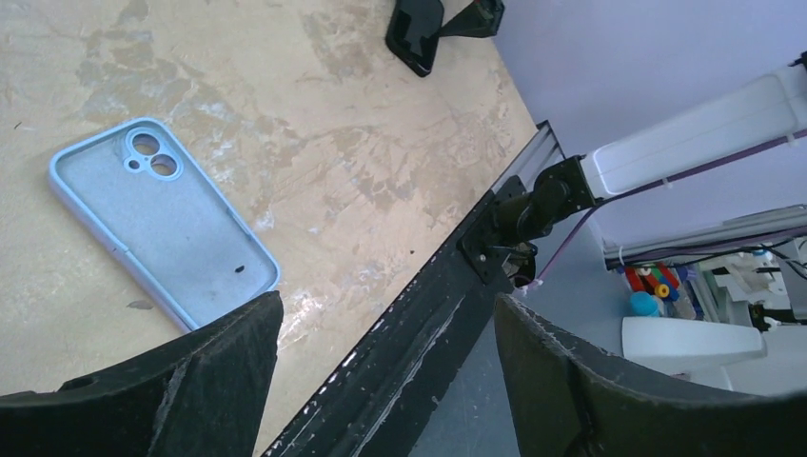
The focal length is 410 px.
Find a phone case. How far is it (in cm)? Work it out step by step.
Location: (129, 181)
Endpoints: (117, 259), (211, 182)
Apparent size = sqrt((211 - 117)**2 + (259 - 182)**2) = 122 px
Physical size ~ 7.9 cm
Depth = focal length * physical size / apparent size = 410 * 7.9 / 122 = 26.5 cm
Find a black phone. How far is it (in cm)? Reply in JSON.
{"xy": [416, 23], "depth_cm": 54.3}
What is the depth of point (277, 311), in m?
0.141
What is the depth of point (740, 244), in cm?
66.4
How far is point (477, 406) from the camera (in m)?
0.462
